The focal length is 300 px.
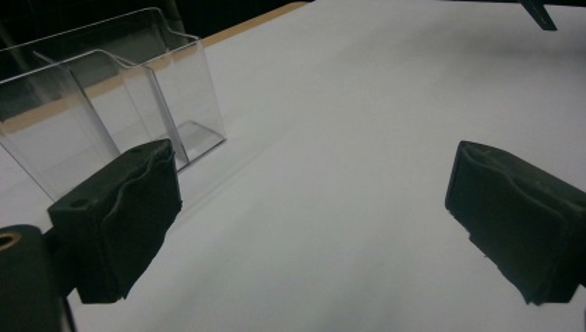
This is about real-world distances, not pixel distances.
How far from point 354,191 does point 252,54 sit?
293 mm

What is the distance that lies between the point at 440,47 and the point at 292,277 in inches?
14.10

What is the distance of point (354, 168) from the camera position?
8.76 inches

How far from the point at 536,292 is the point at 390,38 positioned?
422 millimetres

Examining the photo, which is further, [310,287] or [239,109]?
[239,109]

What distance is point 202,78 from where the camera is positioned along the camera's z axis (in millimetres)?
218

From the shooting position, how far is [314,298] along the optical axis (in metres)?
0.151

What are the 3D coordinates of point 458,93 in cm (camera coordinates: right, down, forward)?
(16.1, -7.1, 29.1)

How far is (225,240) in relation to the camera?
18.2 cm

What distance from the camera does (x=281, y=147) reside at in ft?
0.818

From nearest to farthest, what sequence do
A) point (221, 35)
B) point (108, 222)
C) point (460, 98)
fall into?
point (108, 222), point (460, 98), point (221, 35)

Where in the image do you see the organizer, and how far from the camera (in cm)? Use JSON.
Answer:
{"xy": [104, 104], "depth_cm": 17.4}

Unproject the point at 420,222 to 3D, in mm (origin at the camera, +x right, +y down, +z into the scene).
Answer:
(77, 34, 180)

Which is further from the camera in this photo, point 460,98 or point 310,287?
point 460,98

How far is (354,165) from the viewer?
0.224 metres

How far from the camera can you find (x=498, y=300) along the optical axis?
5.57 inches

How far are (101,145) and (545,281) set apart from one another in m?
0.210

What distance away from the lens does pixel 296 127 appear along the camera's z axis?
10.62 inches
